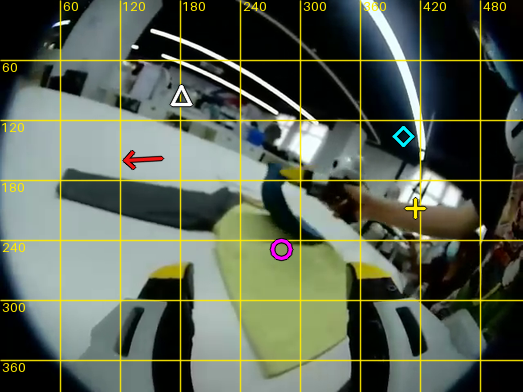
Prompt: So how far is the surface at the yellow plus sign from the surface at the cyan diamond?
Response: 4336 mm

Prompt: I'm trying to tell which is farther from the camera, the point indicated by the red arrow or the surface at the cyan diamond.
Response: the surface at the cyan diamond

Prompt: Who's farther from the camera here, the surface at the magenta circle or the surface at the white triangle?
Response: the surface at the white triangle

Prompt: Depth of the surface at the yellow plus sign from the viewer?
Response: 281 mm

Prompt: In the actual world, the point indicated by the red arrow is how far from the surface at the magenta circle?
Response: 416 mm

